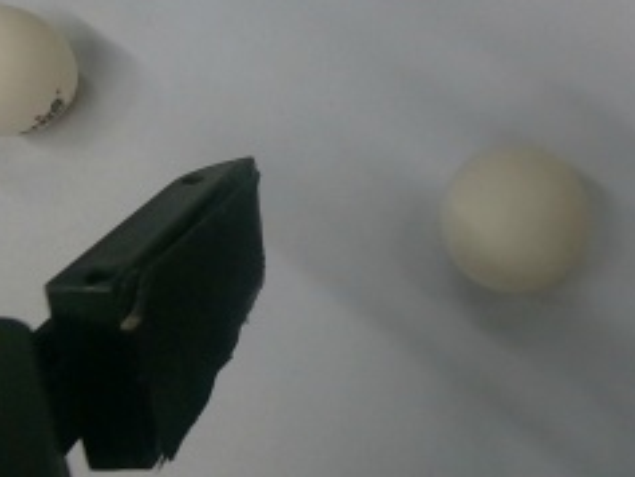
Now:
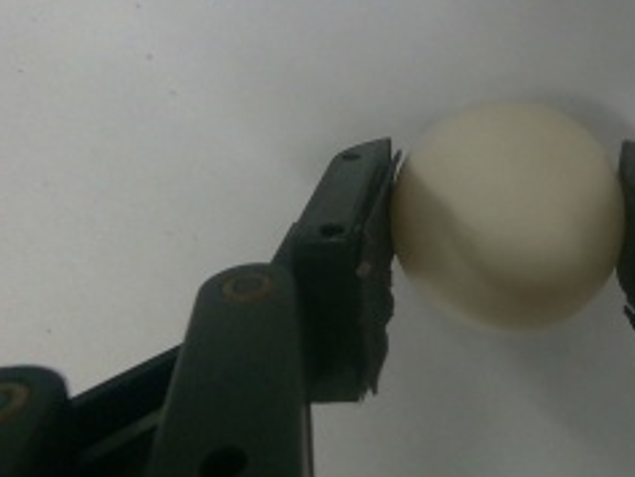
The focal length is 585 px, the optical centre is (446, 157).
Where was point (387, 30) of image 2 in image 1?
[436, 124]
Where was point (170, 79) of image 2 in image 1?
[297, 157]
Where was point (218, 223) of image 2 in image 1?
[322, 251]
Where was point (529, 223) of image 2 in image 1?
[531, 199]
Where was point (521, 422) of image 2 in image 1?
[548, 405]
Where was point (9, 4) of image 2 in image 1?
[204, 117]
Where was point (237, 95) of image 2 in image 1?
[339, 166]
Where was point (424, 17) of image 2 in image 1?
[460, 115]
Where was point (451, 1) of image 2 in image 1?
[477, 105]
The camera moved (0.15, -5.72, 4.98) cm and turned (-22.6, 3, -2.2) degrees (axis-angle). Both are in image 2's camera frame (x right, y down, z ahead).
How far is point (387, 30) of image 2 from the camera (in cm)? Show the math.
Match in image 1: (436, 124)
Lens distortion: small
Corrected for the turn = (436, 124) rotated by (22.6, -3, 2.2) degrees = (408, -128)
Parallax in y = -128 - 30 = -158 px
Pixels from centre = -128 - 157 = -285 px
Depth = (focal length * move down - pixels from centre * move ahead) / parallax = (585 * (-5.72) - (-285) * 4.98) / (-158) = (-3346.2 - (-1419.3)) / (-158) = -1926.9 / (-158) = 12.2 cm
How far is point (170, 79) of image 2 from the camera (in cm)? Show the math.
Match in image 1: (297, 157)
Lens distortion: small
Corrected for the turn = (297, 157) rotated by (22.6, -3, 2.2) degrees = (254, -96)
Parallax in y = -96 - 79 = -175 px
Pixels from centre = -96 - 157 = -253 px
Depth = (focal length * move down - pixels from centre * move ahead) / parallax = (585 * (-5.72) - (-253) * 4.98) / (-175) = (-3346.2 - (-1259.94)) / (-175) = -2086.26 / (-175) = 11.9 cm
